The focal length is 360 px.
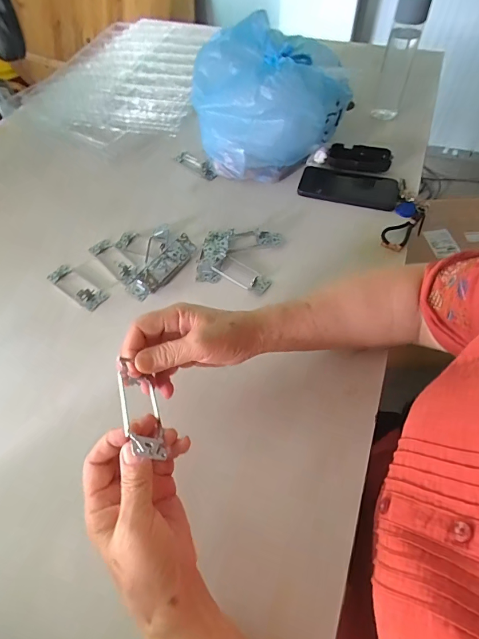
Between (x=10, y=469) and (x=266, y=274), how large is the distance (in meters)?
0.41

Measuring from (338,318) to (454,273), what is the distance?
0.12 meters

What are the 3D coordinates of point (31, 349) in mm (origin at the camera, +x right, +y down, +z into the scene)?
(-284, 40, 496)

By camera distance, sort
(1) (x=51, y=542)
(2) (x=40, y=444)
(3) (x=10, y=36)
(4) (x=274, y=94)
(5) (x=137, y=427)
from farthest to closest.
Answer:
1. (3) (x=10, y=36)
2. (4) (x=274, y=94)
3. (2) (x=40, y=444)
4. (1) (x=51, y=542)
5. (5) (x=137, y=427)

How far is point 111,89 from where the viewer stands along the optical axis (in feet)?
2.54

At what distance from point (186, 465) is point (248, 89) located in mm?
565

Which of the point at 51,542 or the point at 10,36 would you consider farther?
the point at 10,36

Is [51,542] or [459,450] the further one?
[51,542]

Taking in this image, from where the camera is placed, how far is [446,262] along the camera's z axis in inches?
15.11

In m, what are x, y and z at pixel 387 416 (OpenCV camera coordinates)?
(0.237, 0.155, 0.584)

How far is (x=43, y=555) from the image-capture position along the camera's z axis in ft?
1.21

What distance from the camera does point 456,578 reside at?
0.22 m

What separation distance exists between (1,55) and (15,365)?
4.451 feet

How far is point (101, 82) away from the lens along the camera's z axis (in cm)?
80.2

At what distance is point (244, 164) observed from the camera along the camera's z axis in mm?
630

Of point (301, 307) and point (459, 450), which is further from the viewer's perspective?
point (301, 307)

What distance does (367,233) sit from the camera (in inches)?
23.72

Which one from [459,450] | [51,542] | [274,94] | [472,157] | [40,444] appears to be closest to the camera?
[459,450]

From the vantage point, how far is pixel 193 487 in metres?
0.37

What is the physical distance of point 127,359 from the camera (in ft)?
1.10

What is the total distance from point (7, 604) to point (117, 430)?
0.636 feet

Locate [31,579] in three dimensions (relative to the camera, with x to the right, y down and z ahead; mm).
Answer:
(-199, 248, 351)

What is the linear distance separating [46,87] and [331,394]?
0.85 metres
